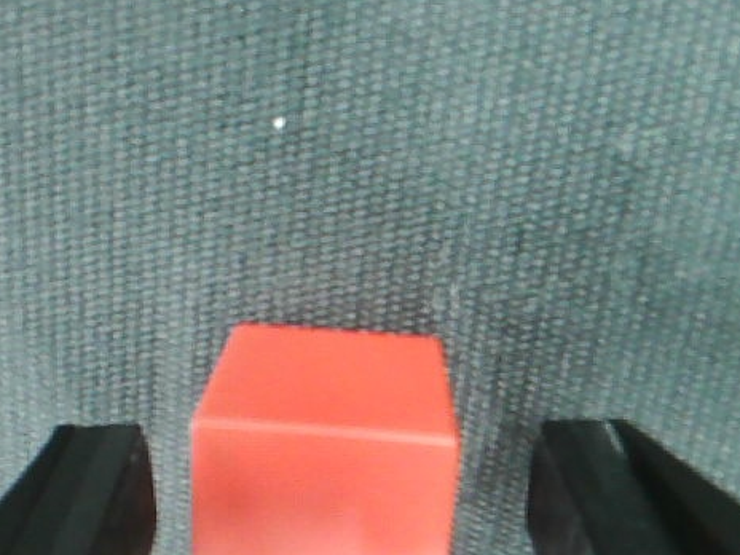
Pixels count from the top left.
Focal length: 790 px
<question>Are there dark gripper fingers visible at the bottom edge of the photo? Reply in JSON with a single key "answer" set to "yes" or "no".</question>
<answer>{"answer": "yes"}</answer>
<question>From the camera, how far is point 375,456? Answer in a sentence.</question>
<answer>I'd say 9.8 cm.</answer>
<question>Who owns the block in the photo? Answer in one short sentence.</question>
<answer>I can't tell who owns the block from the photo.</answer>
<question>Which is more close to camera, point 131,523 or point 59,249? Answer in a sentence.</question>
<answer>Point 131,523 sits closer.</answer>
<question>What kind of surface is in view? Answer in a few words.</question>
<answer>Dark green woven fabric</answer>
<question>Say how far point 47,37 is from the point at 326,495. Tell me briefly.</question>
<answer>Around 7.6 cm.</answer>
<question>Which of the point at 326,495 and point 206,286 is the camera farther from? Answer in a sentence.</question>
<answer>Point 206,286 is more distant.</answer>
